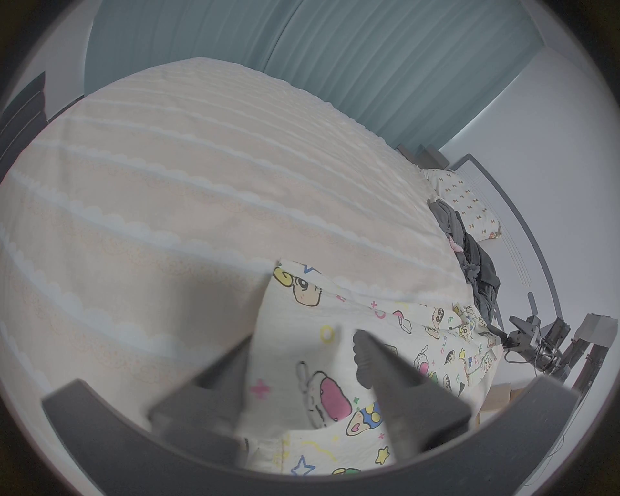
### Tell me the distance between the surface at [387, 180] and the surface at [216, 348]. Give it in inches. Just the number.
21.1

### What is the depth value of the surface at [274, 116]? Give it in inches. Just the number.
12.9

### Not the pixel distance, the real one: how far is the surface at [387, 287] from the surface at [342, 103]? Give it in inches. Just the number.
53.5

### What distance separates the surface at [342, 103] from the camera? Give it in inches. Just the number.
38.6

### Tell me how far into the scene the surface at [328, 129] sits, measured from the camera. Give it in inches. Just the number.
17.9

